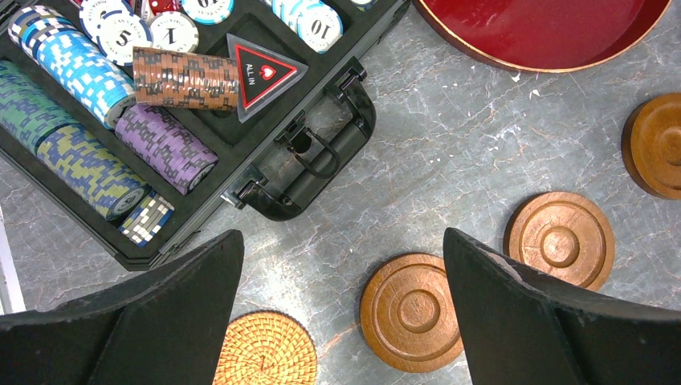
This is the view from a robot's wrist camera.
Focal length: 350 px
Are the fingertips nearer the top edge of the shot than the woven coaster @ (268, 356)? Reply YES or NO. YES
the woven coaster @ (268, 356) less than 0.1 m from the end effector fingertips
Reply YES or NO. NO
